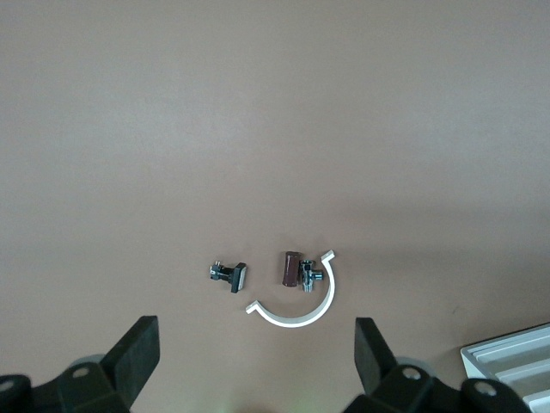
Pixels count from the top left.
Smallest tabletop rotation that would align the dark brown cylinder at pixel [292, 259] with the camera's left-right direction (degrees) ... 85°
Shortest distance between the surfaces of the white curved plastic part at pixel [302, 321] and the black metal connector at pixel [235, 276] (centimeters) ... 3.7 centimeters
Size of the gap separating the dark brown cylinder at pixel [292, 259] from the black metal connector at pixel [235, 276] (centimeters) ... 7.1 centimeters
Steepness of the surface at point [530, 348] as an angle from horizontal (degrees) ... 2°
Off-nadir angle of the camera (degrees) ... 8°
